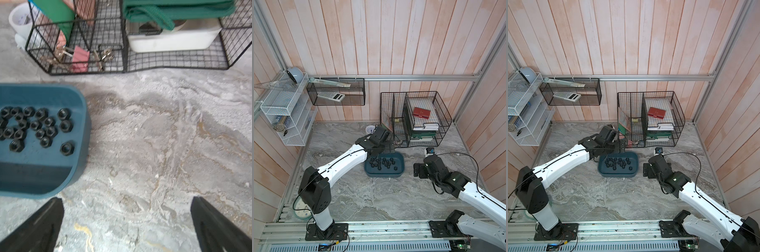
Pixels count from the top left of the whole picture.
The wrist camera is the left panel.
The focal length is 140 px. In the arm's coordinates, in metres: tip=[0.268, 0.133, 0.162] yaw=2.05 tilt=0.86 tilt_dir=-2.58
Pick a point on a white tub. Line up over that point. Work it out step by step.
White tub: pixel (172, 41)
Where the gripper would land: (138, 195)
Error right in the image ≈ 0.075 m
Error up in the image ≈ 0.263 m
Image right, in the arm's axes = (cos(yaw), sin(yaw)) = (cos(2.05), sin(2.05)) = (-0.461, 0.887)
Image up, in the arm's axes = (-sin(yaw), cos(yaw)) = (-0.887, -0.461)
Move = error right * image right + error up * image up = 0.075 * (-0.461, 0.887) + 0.263 * (-0.887, -0.461) = (-0.268, -0.055) m
Target = tip + move = (0.268, 0.133) + (-0.268, -0.055) = (0.000, 0.078) m
Length of the move = sqrt((-0.268)^2 + (-0.055)^2) = 0.274 m
Lined up before the move (within 0.02 m)? 0.274 >= 0.02, so no
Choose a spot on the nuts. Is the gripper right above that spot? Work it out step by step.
Nuts: pixel (32, 126)
Where the gripper would land: (138, 195)
Error right in the image ≈ -0.210 m
Error up in the image ≈ 0.114 m
Image right, in the arm's axes = (cos(yaw), sin(yaw)) = (cos(2.05), sin(2.05)) = (-0.461, 0.887)
Image up, in the arm's axes = (-sin(yaw), cos(yaw)) = (-0.887, -0.461)
Move = error right * image right + error up * image up = -0.210 * (-0.461, 0.887) + 0.114 * (-0.887, -0.461) = (-0.004, -0.239) m
Target = tip + move = (0.268, 0.133) + (-0.004, -0.239) = (0.264, -0.106) m
Length of the move = sqrt((-0.004)^2 + (-0.239)^2) = 0.239 m
Lined up (within 0.02 m)? 0.239 >= 0.02, so no
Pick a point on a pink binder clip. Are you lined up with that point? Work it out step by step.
Pink binder clip: pixel (79, 58)
Where the gripper would land: (138, 195)
Error right in the image ≈ -0.127 m
Error up in the image ≈ 0.257 m
Image right, in the arm's axes = (cos(yaw), sin(yaw)) = (cos(2.05), sin(2.05)) = (-0.461, 0.887)
Image up, in the arm's axes = (-sin(yaw), cos(yaw)) = (-0.887, -0.461)
Move = error right * image right + error up * image up = -0.127 * (-0.461, 0.887) + 0.257 * (-0.887, -0.461) = (-0.169, -0.231) m
Target = tip + move = (0.268, 0.133) + (-0.169, -0.231) = (0.099, -0.098) m
Length of the move = sqrt((-0.169)^2 + (-0.231)^2) = 0.286 m
Lined up (within 0.02 m)? 0.286 >= 0.02, so no
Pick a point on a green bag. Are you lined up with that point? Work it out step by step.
Green bag: pixel (174, 8)
Where the gripper would land: (138, 195)
Error right in the image ≈ 0.066 m
Error up in the image ≈ 0.252 m
Image right, in the arm's axes = (cos(yaw), sin(yaw)) = (cos(2.05), sin(2.05)) = (-0.461, 0.887)
Image up, in the arm's axes = (-sin(yaw), cos(yaw)) = (-0.887, -0.461)
Move = error right * image right + error up * image up = 0.066 * (-0.461, 0.887) + 0.252 * (-0.887, -0.461) = (-0.254, -0.058) m
Target = tip + move = (0.268, 0.133) + (-0.254, -0.058) = (0.014, 0.075) m
Length of the move = sqrt((-0.254)^2 + (-0.058)^2) = 0.261 m
Lined up (within 0.02 m)? 0.261 >= 0.02, so no
